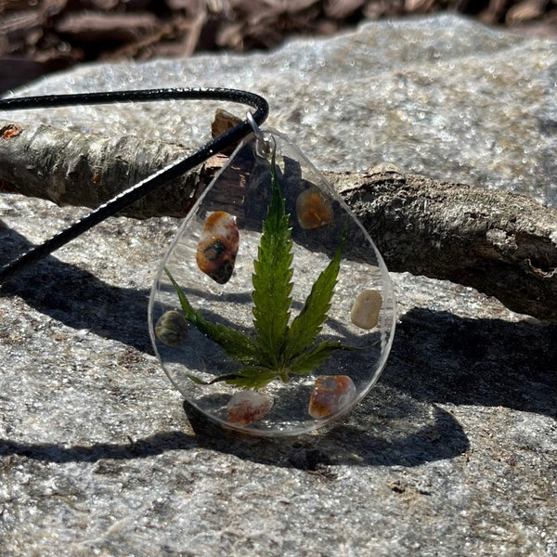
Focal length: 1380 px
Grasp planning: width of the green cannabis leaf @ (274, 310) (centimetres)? Approx. 3 centimetres
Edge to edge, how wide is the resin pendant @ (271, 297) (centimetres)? Approx. 4 centimetres
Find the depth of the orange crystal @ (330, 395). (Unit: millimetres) Approx. 217 millimetres
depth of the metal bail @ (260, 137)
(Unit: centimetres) Approx. 22 centimetres
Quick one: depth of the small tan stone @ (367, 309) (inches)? Approx. 9 inches
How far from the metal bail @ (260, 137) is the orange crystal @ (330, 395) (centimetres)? Approx. 4 centimetres
